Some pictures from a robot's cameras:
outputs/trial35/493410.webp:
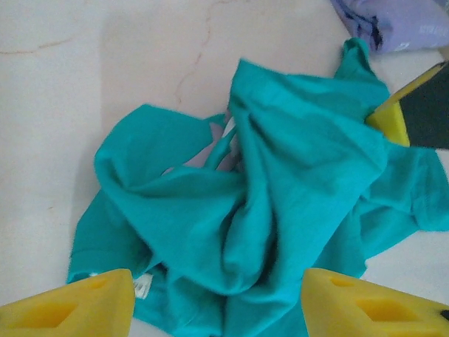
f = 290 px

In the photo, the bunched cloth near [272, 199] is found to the right of the gripper.
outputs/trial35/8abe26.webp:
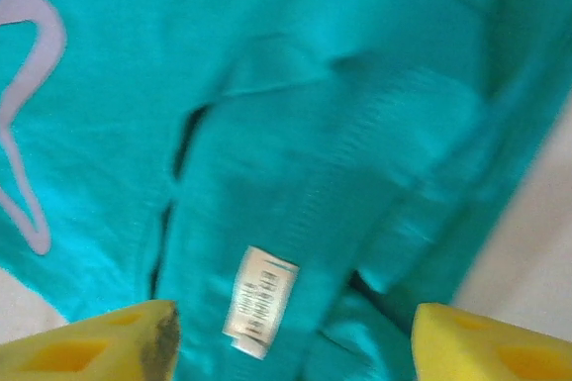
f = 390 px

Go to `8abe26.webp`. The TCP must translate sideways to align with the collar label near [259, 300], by 1.3 centimetres to the left.
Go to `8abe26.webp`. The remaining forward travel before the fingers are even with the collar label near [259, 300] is 3.0 centimetres.
